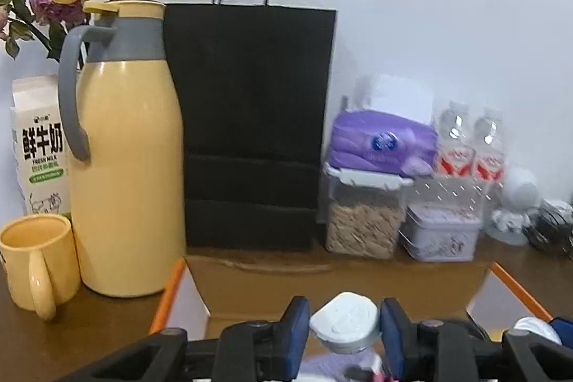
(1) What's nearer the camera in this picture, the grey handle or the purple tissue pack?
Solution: Measured from the camera, the closer of the grey handle and the purple tissue pack is the grey handle.
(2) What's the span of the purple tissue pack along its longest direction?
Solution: The object referred to as the purple tissue pack is roughly 13.5 cm long.
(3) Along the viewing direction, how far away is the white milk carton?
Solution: The distance between the lens and the white milk carton is 37.2 cm.
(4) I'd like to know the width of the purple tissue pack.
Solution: The breadth of the purple tissue pack is about 7.8 cm.
